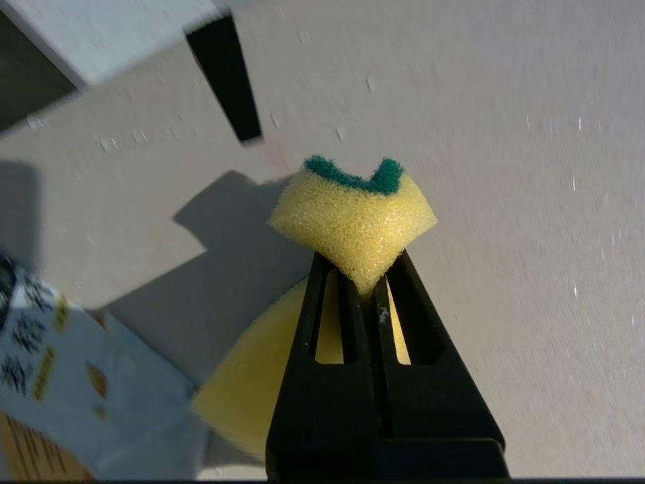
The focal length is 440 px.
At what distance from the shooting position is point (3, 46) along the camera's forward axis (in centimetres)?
32.4

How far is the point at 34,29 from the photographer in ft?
1.023

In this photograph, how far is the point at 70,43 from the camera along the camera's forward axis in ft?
1.062

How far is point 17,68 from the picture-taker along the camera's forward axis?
0.334 m

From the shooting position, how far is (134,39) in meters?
0.357

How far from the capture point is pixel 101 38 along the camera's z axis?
0.340 metres

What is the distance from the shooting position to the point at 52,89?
0.336 meters
